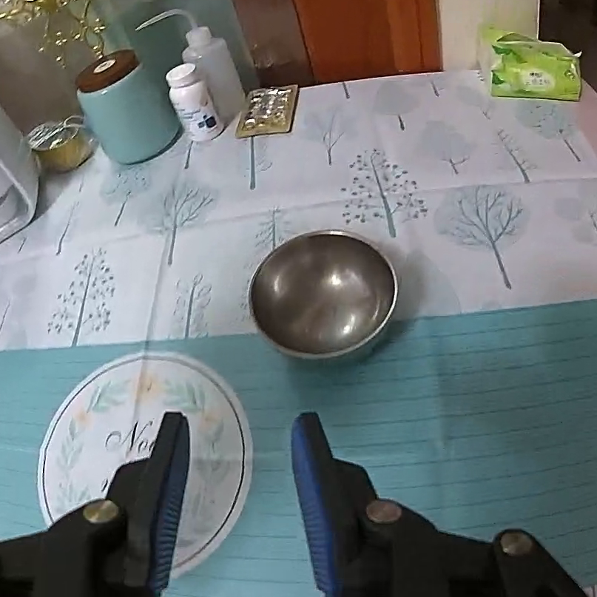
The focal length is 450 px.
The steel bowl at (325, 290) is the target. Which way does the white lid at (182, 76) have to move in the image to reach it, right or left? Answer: Right
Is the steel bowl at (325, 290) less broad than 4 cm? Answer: No
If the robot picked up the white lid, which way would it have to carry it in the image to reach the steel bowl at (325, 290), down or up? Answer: Down
